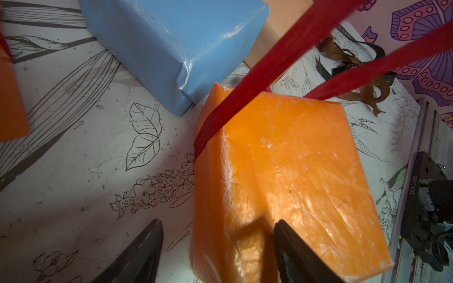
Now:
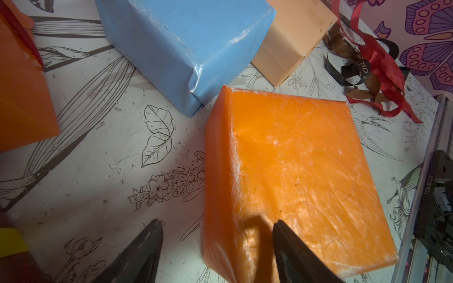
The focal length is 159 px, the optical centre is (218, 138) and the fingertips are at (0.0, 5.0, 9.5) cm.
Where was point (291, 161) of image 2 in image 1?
[285, 165]
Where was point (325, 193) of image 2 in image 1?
[320, 199]
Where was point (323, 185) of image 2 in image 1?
[318, 191]
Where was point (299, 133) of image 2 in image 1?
[293, 136]
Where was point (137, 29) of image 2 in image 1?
[121, 18]
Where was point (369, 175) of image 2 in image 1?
[364, 179]
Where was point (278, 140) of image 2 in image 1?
[272, 144]
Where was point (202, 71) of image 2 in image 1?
[192, 66]
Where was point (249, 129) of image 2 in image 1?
[242, 131]
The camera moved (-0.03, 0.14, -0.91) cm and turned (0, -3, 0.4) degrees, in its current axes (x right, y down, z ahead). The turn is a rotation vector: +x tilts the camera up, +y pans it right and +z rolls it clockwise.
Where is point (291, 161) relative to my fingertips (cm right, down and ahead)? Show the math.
Same point in image 1: (285, 165)
Lens distortion: small
With the camera's turn undone = (285, 165) rotated by (0, 3, -0.4) degrees = (295, 165)
Disparity in x = 295 - 291 = 4 px, too small to triangulate
Estimated depth: about 11.9 cm
Right of the camera = (x - centre x) * depth / focal length = (291 - 218) * 11.9 / 159 = 5.5 cm
Down from the camera = (y - centre y) * depth / focal length = (161 - 138) * 11.9 / 159 = 1.7 cm
Offset = (right, down, depth) - fingertips = (5.5, 1.7, 11.9) - (0.0, 5.0, 9.5) = (5.5, -3.3, 2.4) cm
If I closed now, would that point be between the fingertips? no
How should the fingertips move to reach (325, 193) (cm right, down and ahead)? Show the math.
Same point in image 1: (320, 199)
Lens distortion: small
With the camera's turn undone = (320, 199) rotated by (0, 3, -0.4) degrees = (333, 200)
Disparity in x = 333 - 325 = 8 px, too small to triangulate
Estimated depth: about 11.8 cm
Right of the camera: about 7.9 cm
Down from the camera: about 3.8 cm
Offset = (right, down, depth) - fingertips = (7.9, 3.8, 11.8) - (0.0, 5.0, 9.5) = (7.9, -1.2, 2.3) cm
If I closed now, would that point be between the fingertips? no
